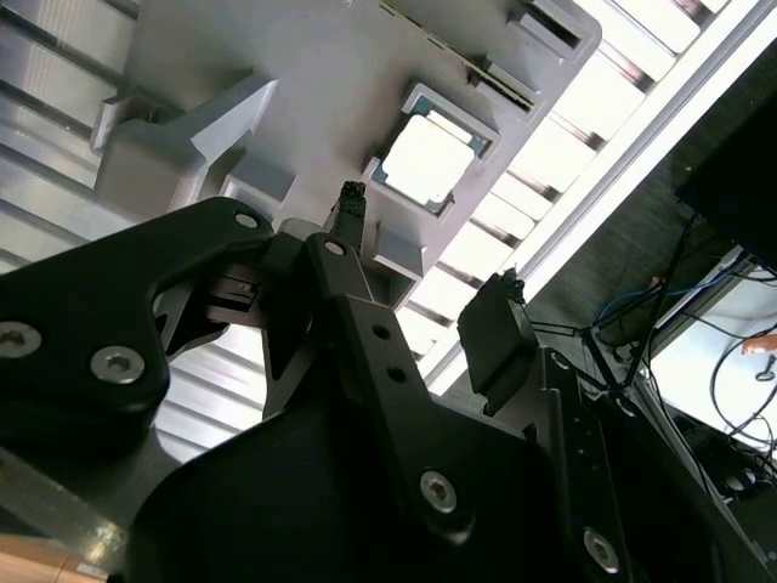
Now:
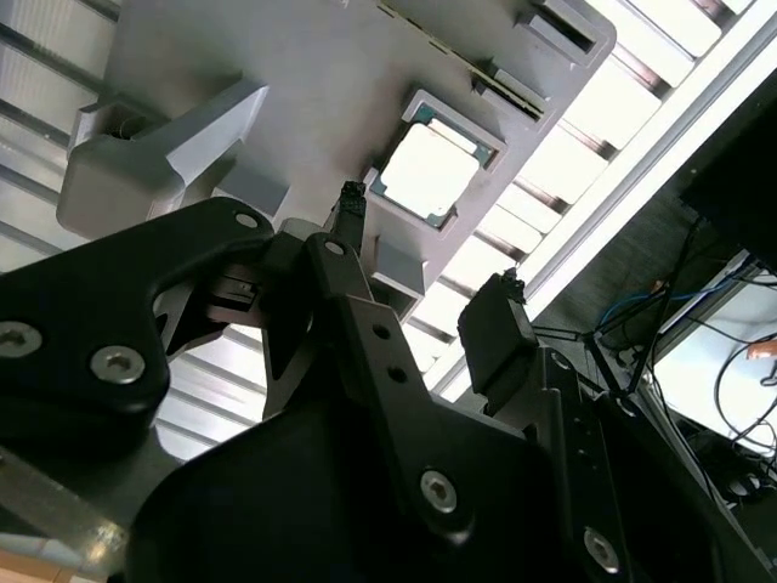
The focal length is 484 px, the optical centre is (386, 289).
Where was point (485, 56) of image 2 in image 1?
[479, 52]
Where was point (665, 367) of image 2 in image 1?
[662, 362]
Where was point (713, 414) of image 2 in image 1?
[709, 409]
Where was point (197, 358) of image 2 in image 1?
hidden
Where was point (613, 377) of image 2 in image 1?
[610, 372]
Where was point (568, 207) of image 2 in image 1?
[559, 195]
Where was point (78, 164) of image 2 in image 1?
[115, 144]
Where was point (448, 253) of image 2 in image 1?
[446, 239]
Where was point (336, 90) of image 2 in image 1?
[341, 84]
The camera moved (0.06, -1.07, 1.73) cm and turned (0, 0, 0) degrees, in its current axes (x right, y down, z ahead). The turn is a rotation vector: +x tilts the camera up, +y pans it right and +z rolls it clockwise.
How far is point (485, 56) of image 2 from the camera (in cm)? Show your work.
Match in image 1: (479, 52)
Lens distortion: small
With the camera's turn undone = (479, 52) rotated by (0, 0, 0) degrees = (479, 52)
Shift in x = 479 - 485 = -6 px, too small to triangulate
Depth ~ 24.2 cm
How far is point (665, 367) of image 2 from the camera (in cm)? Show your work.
Match in image 1: (662, 362)
Lens distortion: small
With the camera's turn undone = (662, 362) rotated by (0, 0, 0) degrees = (662, 362)
Shift in y = 362 - 367 = -5 px, too small to triangulate
Depth ~ 128.5 cm
